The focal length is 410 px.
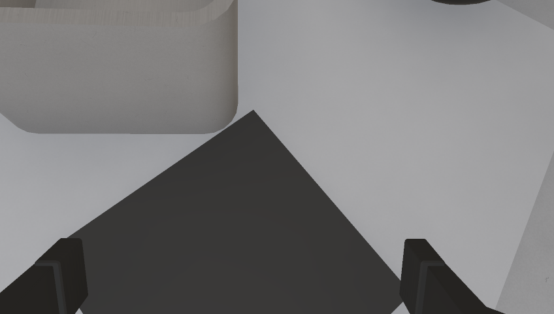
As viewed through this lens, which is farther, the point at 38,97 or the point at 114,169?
the point at 114,169

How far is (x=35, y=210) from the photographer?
162mm

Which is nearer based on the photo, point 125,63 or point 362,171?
point 125,63

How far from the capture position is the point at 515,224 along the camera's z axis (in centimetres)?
17.7

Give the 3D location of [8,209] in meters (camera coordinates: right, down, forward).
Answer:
(-0.105, 0.020, 0.161)

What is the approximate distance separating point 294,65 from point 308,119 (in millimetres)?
28

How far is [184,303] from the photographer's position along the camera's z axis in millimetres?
152

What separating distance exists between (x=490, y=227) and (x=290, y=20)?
13.1 cm

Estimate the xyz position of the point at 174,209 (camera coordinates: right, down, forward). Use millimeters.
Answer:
(-41, 21, 164)

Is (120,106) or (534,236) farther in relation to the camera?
(534,236)

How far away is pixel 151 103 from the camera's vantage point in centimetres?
15.1

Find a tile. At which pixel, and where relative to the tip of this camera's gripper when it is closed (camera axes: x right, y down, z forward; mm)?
[232, 239], offset (-7, -5, 21)

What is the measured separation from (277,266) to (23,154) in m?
0.113

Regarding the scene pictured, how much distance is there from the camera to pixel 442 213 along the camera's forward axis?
0.176 meters

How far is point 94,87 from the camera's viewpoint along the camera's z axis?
0.457 feet

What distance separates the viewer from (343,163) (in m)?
0.180

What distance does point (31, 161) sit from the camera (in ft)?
0.552

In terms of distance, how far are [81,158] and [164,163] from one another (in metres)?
0.034
